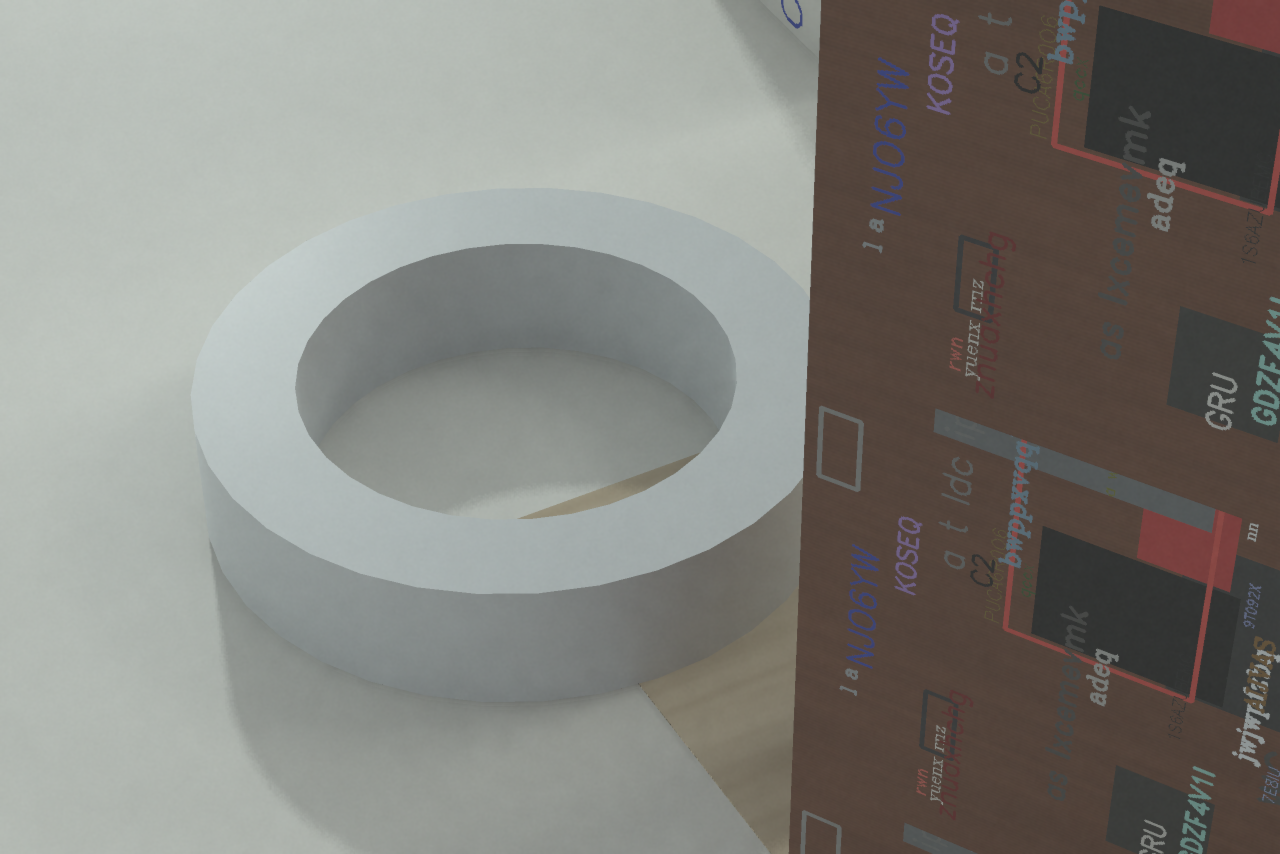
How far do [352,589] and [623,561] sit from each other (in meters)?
0.04

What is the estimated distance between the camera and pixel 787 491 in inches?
18.81

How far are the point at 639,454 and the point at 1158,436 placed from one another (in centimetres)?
18.0

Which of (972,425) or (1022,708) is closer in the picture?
(972,425)

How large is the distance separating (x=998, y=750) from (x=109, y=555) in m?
0.17

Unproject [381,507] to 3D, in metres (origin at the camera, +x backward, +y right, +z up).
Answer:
(-0.475, -0.042, -0.013)

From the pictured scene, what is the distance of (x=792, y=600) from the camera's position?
493mm

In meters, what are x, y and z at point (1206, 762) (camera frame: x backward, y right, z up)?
(-0.382, 0.074, -0.044)

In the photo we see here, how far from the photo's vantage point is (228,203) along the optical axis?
0.58 meters

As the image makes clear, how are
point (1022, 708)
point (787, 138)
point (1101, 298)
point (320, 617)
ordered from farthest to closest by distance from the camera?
point (787, 138)
point (320, 617)
point (1022, 708)
point (1101, 298)

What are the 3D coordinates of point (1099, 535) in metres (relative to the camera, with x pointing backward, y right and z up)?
(-0.369, 0.058, -0.014)

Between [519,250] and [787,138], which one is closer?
[519,250]

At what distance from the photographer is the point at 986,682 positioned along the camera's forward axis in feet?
1.30

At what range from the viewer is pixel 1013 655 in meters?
0.39

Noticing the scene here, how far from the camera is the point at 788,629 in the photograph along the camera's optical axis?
19.19 inches

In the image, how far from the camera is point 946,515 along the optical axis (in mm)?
382

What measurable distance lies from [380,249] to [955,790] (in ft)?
0.56

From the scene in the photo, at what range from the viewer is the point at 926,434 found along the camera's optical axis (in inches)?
14.78

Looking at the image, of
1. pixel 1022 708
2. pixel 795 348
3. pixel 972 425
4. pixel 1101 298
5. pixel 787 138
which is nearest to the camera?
pixel 1101 298

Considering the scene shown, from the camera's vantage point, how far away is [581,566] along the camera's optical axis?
46.4cm

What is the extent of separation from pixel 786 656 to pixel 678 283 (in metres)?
0.08

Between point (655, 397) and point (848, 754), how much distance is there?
0.13m
